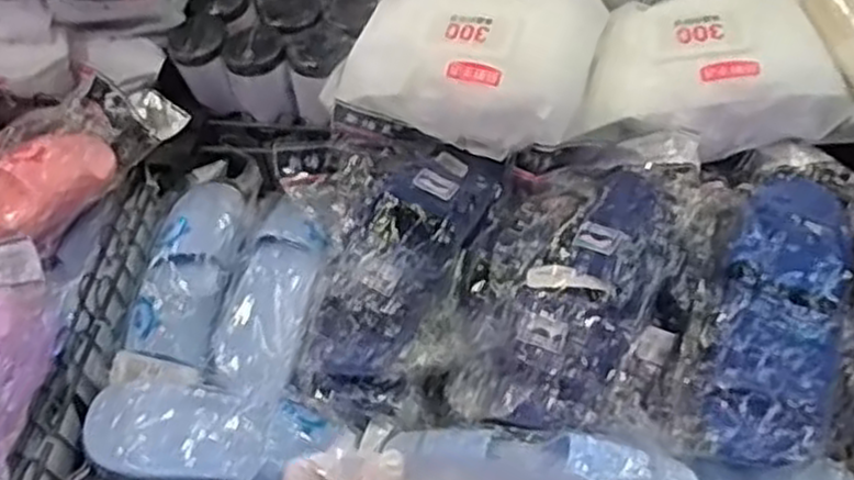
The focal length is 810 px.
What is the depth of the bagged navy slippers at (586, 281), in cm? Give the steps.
Endpoints: (570, 168), (570, 430)
Physical size ≈ 27.3 cm
Apparent size = 430 − 168 = 262 px
Depth = focal length × physical size ÷ apparent size = 810 × 27.3 ÷ 262 = 84.4 cm
